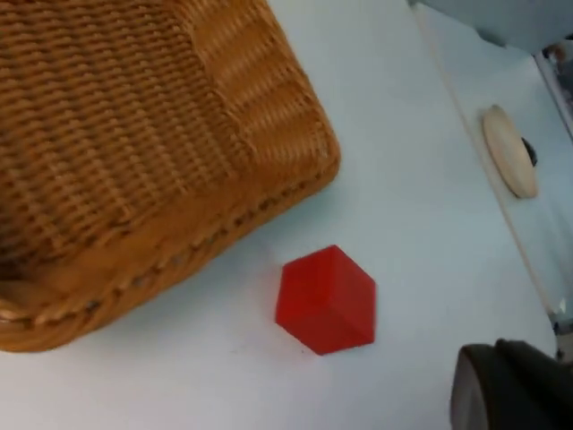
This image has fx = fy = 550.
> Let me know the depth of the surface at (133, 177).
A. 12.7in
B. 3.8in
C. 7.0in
A
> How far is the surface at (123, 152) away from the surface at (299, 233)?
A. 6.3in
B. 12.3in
A
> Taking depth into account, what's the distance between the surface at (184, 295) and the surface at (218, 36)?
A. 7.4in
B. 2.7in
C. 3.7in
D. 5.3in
A
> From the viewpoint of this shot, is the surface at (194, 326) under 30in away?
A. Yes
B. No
A
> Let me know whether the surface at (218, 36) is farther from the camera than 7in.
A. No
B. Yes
B
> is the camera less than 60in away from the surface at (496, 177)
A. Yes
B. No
A
